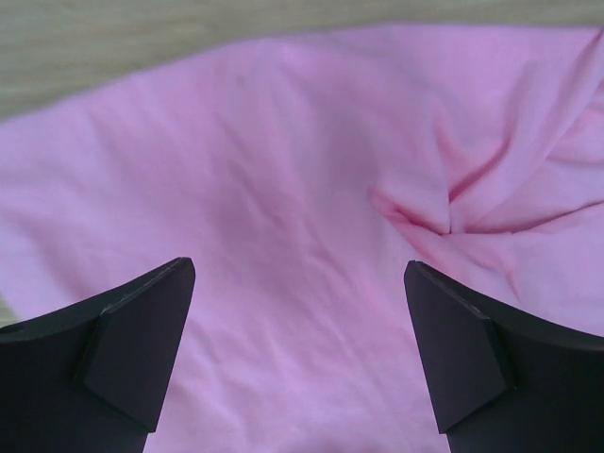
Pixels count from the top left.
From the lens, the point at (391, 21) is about 22 cm away.
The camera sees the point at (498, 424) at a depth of 8 cm.
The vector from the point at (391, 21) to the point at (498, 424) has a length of 22 cm.
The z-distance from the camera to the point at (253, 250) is 25 cm.
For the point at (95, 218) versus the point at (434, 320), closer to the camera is the point at (434, 320).
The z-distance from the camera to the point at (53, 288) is 27 cm.
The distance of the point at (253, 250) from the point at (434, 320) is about 16 cm.
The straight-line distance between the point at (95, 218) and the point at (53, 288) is 7 cm.
